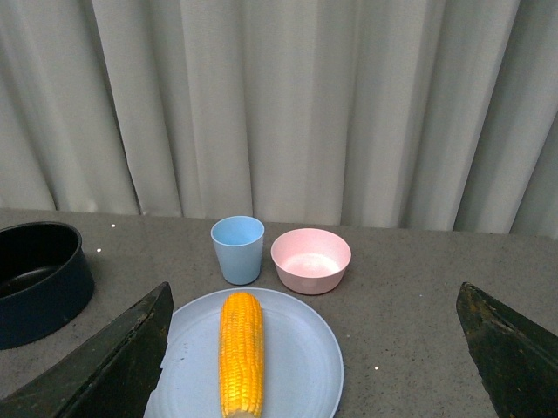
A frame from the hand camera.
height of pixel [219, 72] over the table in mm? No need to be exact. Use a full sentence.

Relative to the table, the height of pixel [219, 72] is 280 mm.

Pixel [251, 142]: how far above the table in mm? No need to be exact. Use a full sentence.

Relative to the table, the height of pixel [251, 142] is 159 mm.

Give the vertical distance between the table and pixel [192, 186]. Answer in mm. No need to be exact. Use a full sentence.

Measured up from the table, pixel [192, 186] is at 69 mm.

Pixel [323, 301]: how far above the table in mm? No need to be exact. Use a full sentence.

Relative to the table, the height of pixel [323, 301] is 0 mm.

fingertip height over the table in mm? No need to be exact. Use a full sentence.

To bring its tips level with the table, the hand must descend 290 mm.

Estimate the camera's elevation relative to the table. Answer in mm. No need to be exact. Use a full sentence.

The camera is 360 mm above the table.

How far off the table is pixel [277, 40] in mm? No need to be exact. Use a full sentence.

Pixel [277, 40] is 324 mm above the table.

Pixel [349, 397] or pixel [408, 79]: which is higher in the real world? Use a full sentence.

The one that's higher is pixel [408, 79].

